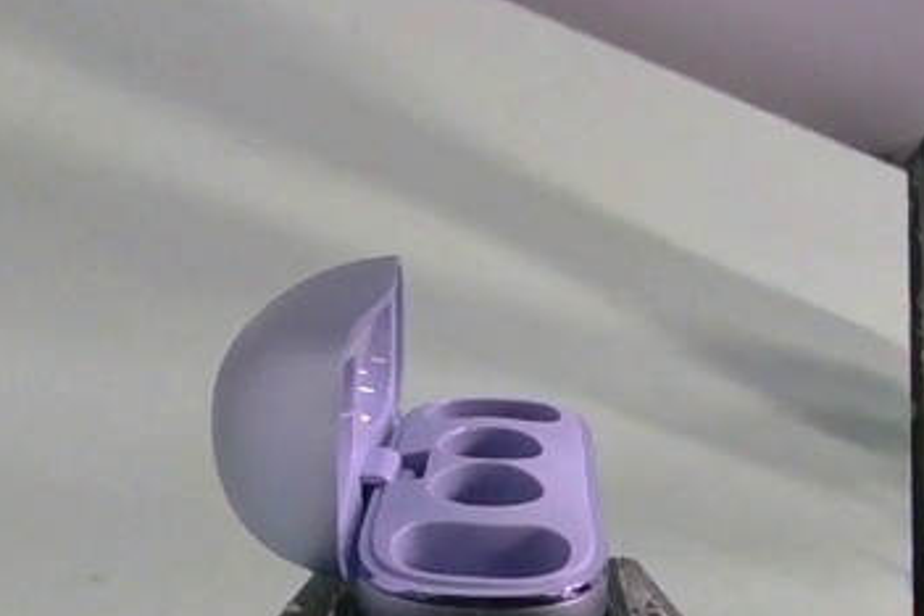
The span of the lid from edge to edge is 2.1 cm.
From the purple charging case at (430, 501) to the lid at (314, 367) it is 2.0 cm.
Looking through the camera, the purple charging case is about 12.4 cm away.
